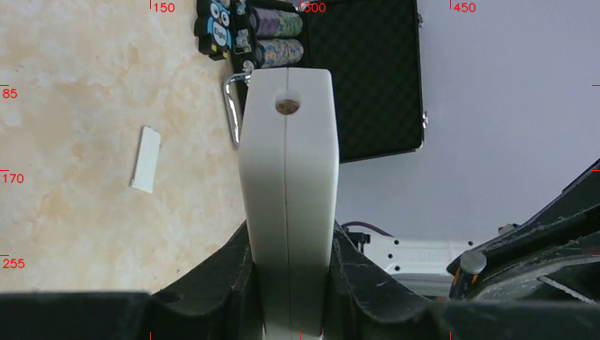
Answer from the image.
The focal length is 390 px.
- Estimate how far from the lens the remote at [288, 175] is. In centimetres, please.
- Looks like 7.5 cm.
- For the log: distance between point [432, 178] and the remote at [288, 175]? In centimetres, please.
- I'd say 78.6 cm.
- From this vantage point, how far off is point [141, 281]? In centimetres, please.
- 36.2 cm or so.
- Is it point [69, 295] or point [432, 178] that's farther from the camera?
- Point [432, 178] is the more distant one.
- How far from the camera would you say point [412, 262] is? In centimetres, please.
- It's 53.0 cm away.
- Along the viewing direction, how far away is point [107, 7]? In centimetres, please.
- Looks like 33.8 cm.
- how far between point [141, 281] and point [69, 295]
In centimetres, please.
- Estimated: 36.6 cm.
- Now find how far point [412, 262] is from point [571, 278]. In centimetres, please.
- 34.9 cm or so.
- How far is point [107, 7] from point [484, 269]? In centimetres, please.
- My estimate is 35.5 cm.
